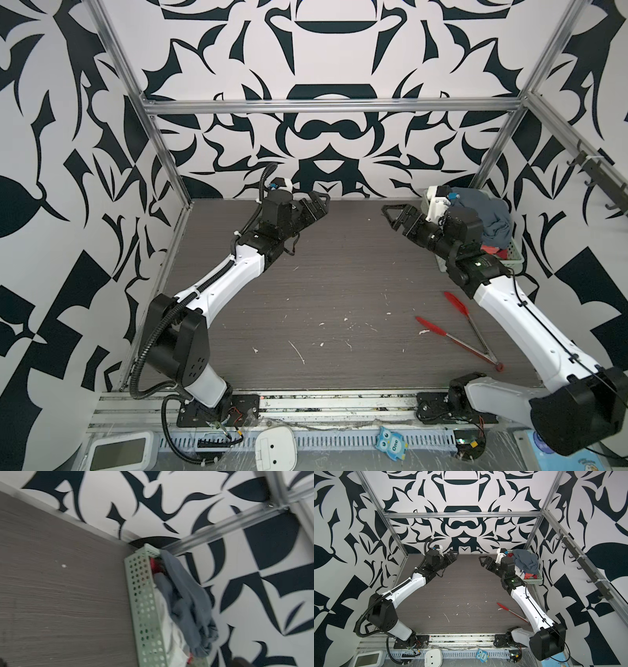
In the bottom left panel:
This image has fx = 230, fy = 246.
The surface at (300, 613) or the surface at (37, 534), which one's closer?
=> the surface at (37, 534)
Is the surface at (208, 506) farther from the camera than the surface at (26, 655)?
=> yes
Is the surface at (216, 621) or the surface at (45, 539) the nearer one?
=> the surface at (45, 539)
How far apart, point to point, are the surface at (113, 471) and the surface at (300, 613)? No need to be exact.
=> approx. 555 mm
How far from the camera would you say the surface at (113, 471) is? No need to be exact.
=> approx. 459 mm
